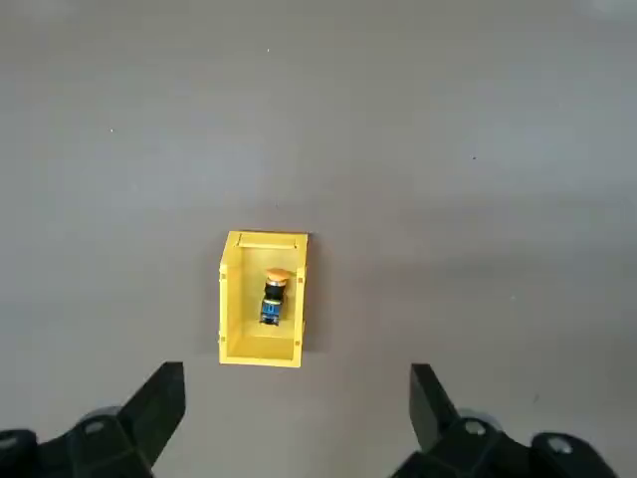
Q1. How far forward must the end effector still travel before its fingertips draw even with the small bottle seen at x=273, y=295 in cm?
A1. 39.8

Q2. Looking down the gripper's axis, how far ahead of the tips is the yellow box seen at x=230, y=299 in cm?
A2. 38.1

Q3. How far left or right should I steer the arm to line up with the small bottle seen at x=273, y=295 in cm? Count right as positive.
A3. -6.7

Q4. For the yellow box seen at x=230, y=299, what's the left/right correction for the gripper in cm? Use signs: + is right.
A4. -12.5

